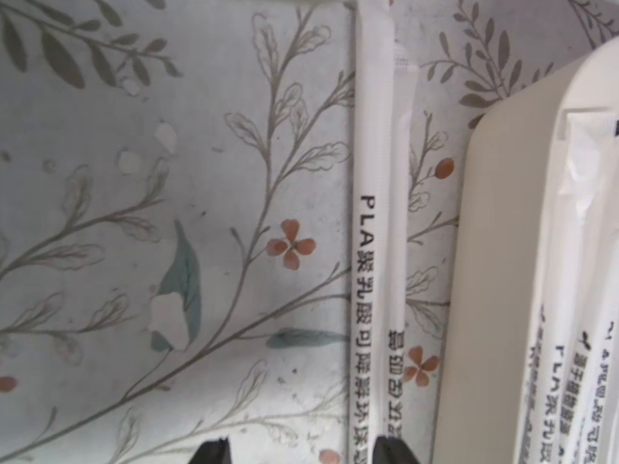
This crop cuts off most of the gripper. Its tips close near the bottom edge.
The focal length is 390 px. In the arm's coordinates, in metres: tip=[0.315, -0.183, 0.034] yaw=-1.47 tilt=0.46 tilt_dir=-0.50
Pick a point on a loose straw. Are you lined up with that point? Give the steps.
Loose straw: pixel (370, 232)
Spot straight below the gripper: (291, 410)
Error right in the picture ≈ 0.025 m
Error up in the picture ≈ 0.051 m
Picture right, in the arm's axes = (cos(yaw), sin(yaw)) = (cos(-1.47), sin(-1.47)) = (0.101, -0.995)
Picture up, in the arm's axes = (-sin(yaw), cos(yaw)) = (0.995, 0.101)
Move = error right · picture right + error up · picture up = 0.025 · (0.101, -0.995) + 0.051 · (0.995, 0.101) = (0.053, -0.020) m
Target = tip + move = (0.315, -0.183) + (0.053, -0.020) = (0.368, -0.203) m
Length of the move = √(0.053² + (-0.020)²) = 0.057 m
Lined up (within 0.02 m)? 0.057 ≥ 0.02, so no
